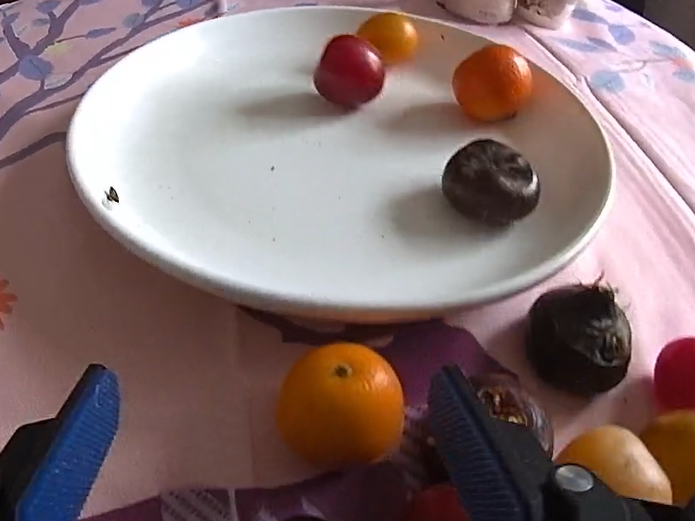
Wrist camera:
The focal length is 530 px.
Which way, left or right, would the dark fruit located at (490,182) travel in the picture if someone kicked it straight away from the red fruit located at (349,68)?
right
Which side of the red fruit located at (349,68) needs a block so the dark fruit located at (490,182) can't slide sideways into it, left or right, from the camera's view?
right
